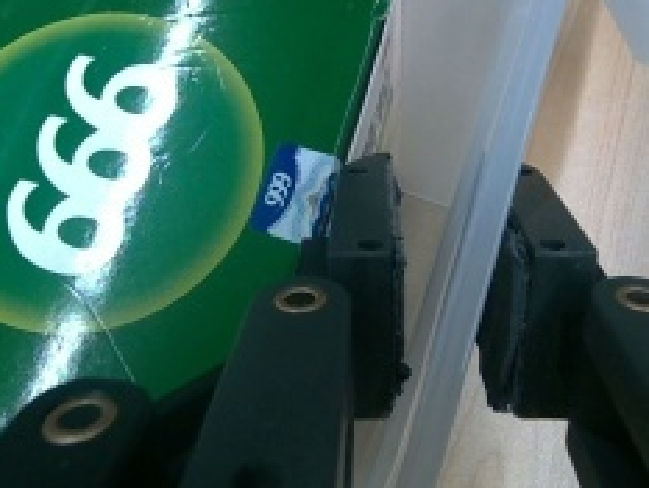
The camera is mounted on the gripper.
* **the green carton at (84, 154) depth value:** 99 millimeters
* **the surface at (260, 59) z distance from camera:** 101 millimeters
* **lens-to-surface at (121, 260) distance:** 94 millimeters
